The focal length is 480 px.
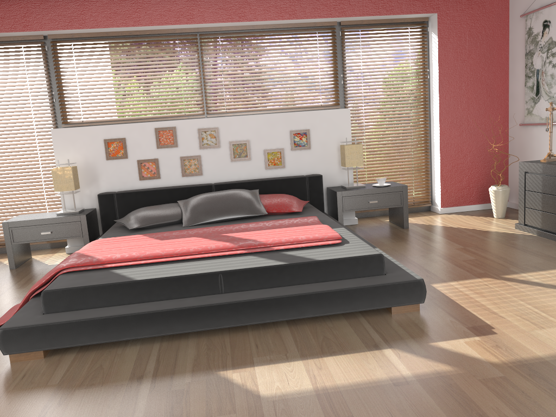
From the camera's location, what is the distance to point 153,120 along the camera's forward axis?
488 cm

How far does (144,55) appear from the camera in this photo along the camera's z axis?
480 centimetres

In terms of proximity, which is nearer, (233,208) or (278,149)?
(233,208)

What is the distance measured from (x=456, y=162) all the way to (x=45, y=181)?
4.31 m

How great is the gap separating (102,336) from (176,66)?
3.20 m

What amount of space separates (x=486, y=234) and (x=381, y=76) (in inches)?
79.5

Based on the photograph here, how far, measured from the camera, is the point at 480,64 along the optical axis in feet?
16.7

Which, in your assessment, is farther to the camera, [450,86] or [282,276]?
[450,86]

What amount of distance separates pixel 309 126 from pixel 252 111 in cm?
65

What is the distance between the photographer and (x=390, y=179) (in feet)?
17.6

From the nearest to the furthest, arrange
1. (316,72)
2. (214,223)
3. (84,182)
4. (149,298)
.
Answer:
(149,298) < (214,223) < (84,182) < (316,72)

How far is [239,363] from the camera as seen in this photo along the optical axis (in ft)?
7.22

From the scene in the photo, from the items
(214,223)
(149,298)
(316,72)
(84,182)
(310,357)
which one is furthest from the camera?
(316,72)

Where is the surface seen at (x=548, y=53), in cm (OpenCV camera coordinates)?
(254, -146, 452)

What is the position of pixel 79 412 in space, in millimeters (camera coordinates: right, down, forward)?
(-782, 803, 1892)

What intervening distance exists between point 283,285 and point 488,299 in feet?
3.85

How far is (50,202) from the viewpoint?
16.0 feet

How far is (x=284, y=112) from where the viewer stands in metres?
5.09

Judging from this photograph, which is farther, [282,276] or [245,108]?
[245,108]

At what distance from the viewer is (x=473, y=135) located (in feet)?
17.1

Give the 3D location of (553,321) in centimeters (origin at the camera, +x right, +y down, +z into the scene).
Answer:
(137, 56, 239)

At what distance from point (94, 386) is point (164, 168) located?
2.89 m

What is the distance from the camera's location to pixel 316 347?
230cm
